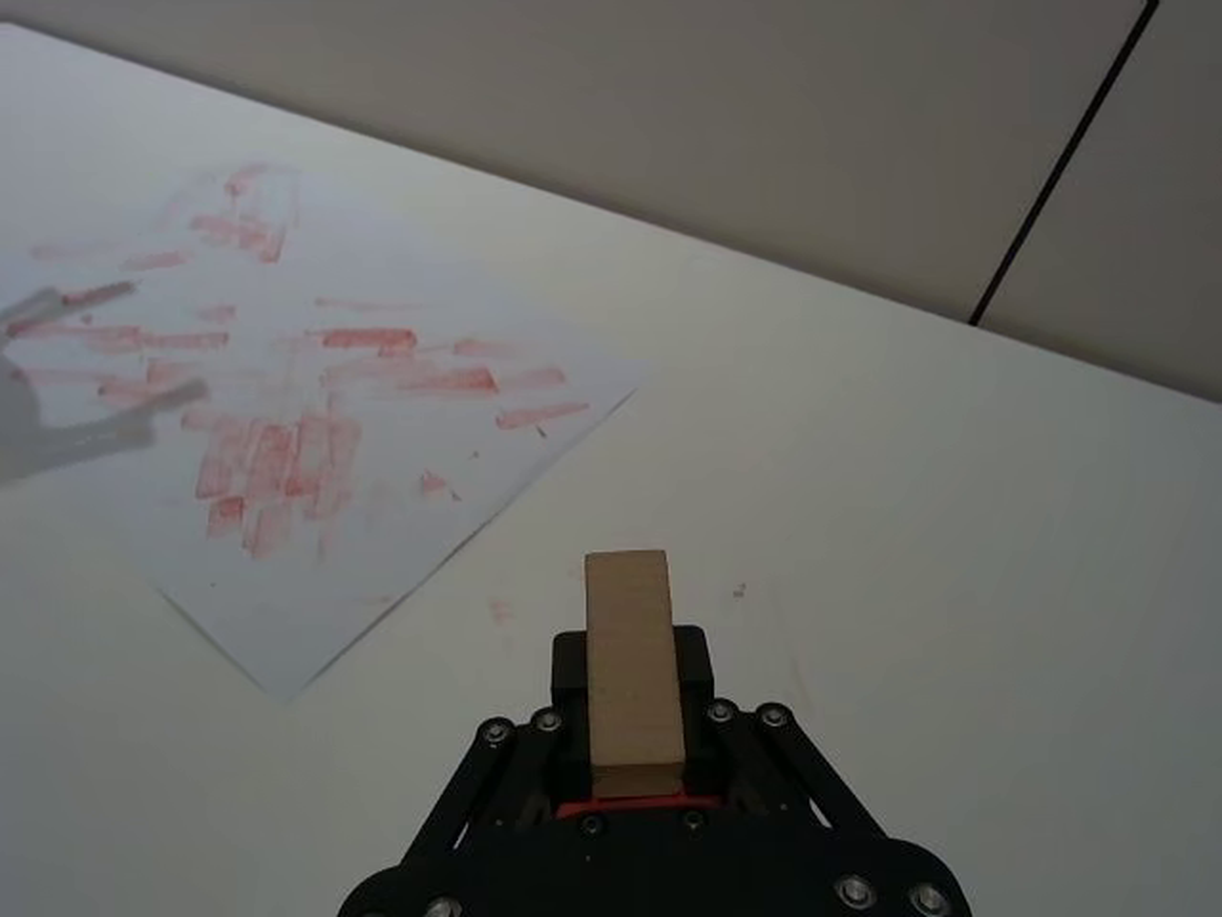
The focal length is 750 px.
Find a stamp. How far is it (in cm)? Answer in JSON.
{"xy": [631, 673], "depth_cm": 14.9}
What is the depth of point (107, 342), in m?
0.341
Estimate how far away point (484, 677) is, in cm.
25.9
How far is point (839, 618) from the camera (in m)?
0.286
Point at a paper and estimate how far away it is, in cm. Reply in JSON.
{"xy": [289, 411], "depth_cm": 32.5}
